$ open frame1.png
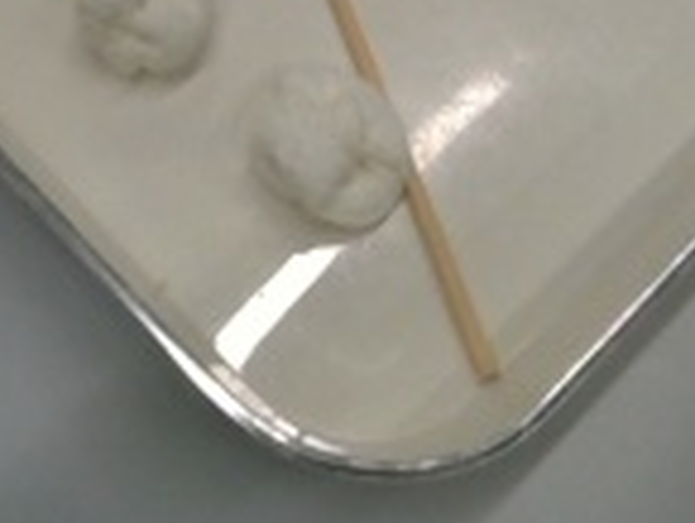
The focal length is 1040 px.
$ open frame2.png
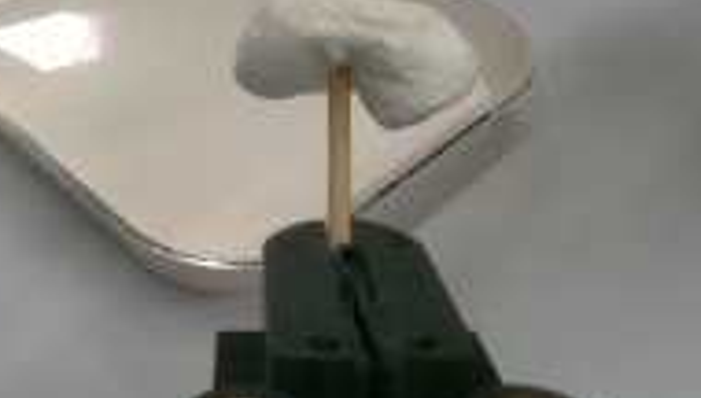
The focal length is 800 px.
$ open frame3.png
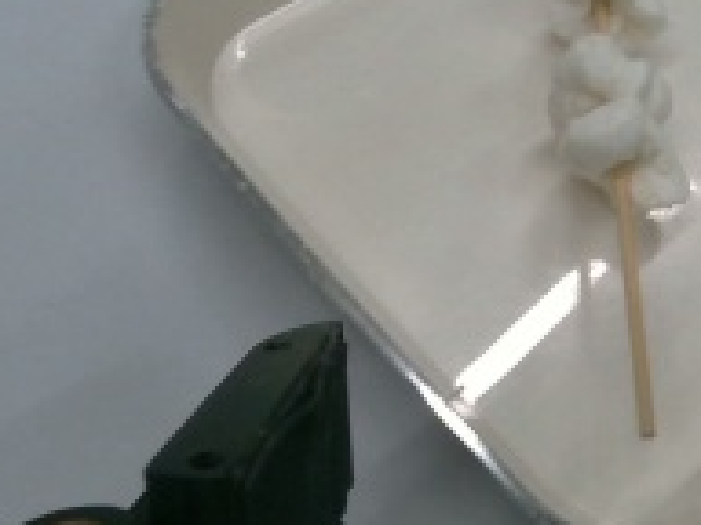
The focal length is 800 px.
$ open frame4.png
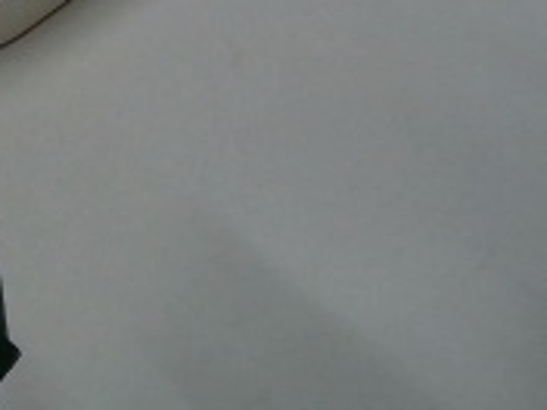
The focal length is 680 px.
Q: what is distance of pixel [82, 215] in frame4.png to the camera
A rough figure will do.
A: The camera is 15cm from pixel [82, 215] in frame4.png.
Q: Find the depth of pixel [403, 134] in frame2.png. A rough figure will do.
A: Roughly 24cm.
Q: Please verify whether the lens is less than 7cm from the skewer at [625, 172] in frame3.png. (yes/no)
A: no
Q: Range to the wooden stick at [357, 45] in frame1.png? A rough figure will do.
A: 18cm, roughly.
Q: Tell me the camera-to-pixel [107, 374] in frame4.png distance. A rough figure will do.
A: 12cm from the camera.
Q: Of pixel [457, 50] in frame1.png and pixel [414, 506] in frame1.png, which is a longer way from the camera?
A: The farther one is pixel [457, 50] in frame1.png.
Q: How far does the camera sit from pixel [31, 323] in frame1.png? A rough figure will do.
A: 16cm from the camera.
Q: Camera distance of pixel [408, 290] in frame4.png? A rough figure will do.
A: 12cm from the camera.
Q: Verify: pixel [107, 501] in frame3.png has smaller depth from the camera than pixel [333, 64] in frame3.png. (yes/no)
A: yes
